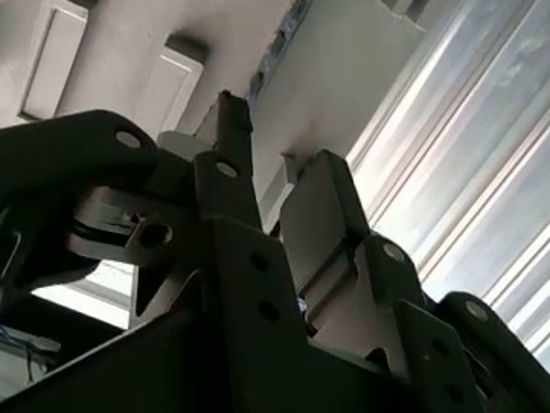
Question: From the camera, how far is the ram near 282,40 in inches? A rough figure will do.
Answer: 9 inches.

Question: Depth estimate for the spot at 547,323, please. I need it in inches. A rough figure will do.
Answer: 13 inches.

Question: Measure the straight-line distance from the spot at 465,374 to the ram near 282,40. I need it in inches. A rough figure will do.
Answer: 7 inches.

